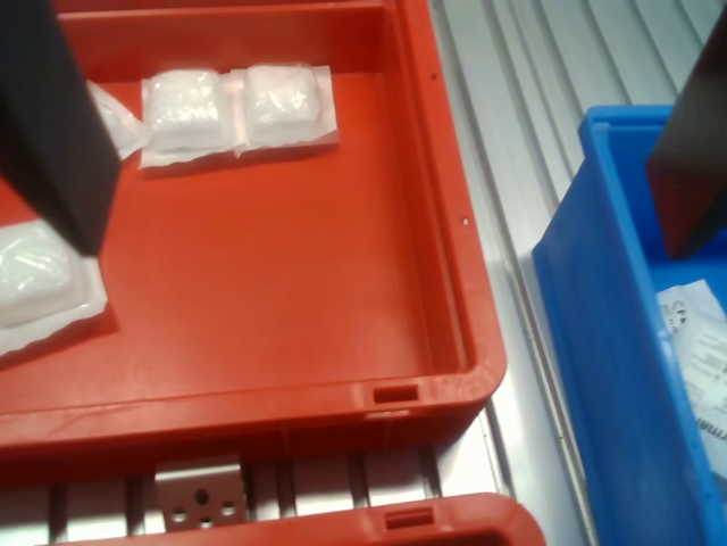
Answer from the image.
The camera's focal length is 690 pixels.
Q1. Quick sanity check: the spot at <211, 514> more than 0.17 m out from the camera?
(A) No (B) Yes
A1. B

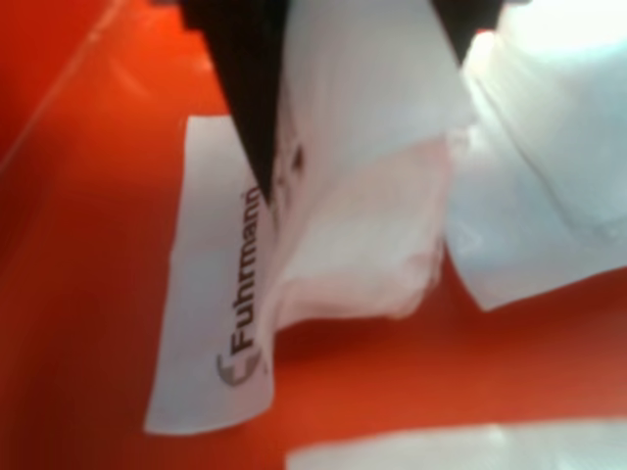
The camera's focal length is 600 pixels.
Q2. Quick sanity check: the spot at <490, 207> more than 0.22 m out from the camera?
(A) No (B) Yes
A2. A

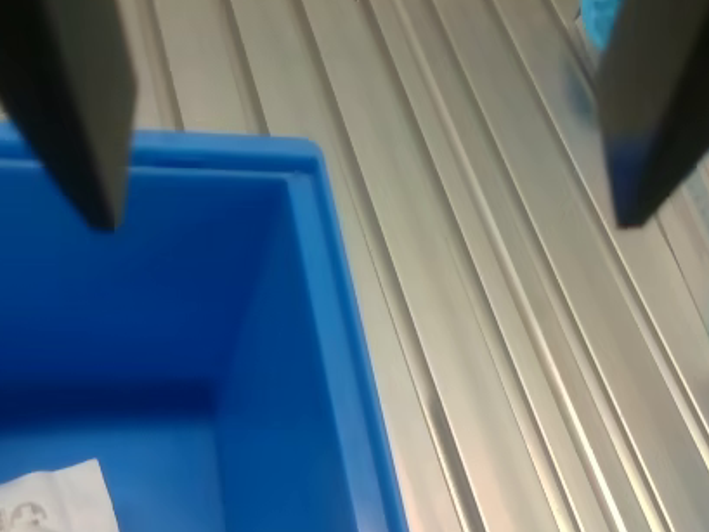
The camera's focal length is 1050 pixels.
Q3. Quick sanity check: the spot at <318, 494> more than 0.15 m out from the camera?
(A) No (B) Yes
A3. B

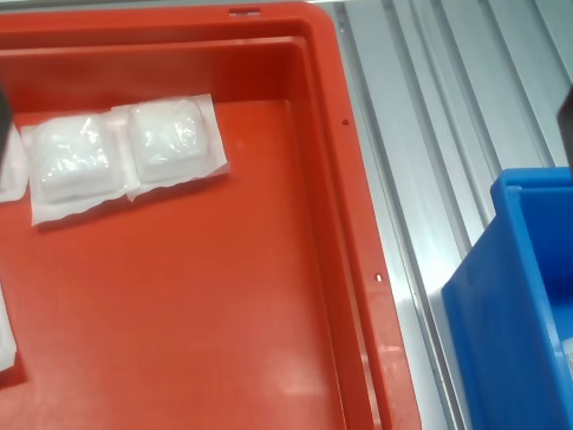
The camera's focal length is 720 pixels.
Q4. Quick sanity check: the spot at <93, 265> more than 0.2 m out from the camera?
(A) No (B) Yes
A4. B

